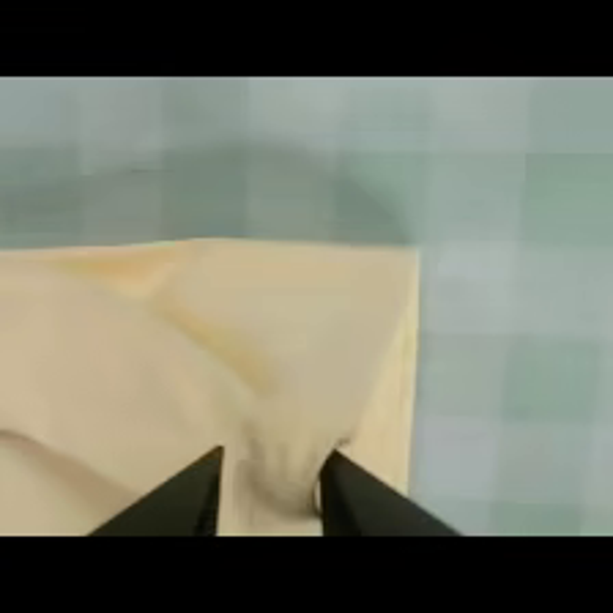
Let me know the depth of the point at (444, 409). Answer in metres. 0.289 metres
How far does the point at (316, 447) lie from the point of view of this shot? Answer in metres. 0.303 metres
How far off is the point at (165, 154) from whoever took this picture? Answer in metres. 0.286 metres
What's farther from the viewpoint: the point at (335, 384) or the point at (181, 480)? the point at (335, 384)
How far does the point at (384, 214) lie from the point of view of this shot? Answer in metres. 0.278 metres
Along the viewing direction, how far away is the point at (20, 162)? Answer in metres. 0.295 metres
Between the point at (20, 162) and the point at (384, 214), what's the distance? Answer in metres. 0.171 metres
